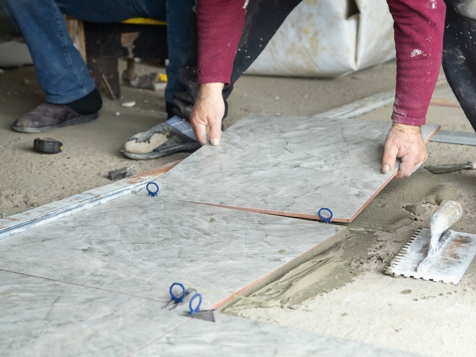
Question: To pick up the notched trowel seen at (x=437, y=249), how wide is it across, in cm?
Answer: ~13.0cm

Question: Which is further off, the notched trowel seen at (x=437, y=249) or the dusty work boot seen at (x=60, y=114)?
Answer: the dusty work boot

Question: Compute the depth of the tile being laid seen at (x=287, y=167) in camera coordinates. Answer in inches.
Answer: ~88.0in

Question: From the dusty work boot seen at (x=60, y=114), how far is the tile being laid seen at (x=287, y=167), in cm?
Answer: ~96.5cm

